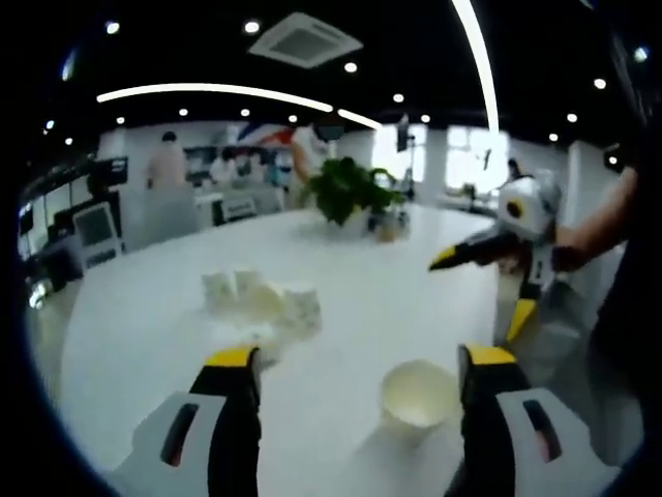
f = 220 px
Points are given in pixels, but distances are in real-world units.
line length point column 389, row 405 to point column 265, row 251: 65.4 cm.
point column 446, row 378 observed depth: 16.6 cm.
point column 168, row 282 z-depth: 44.0 cm.
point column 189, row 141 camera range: 325.6 cm.
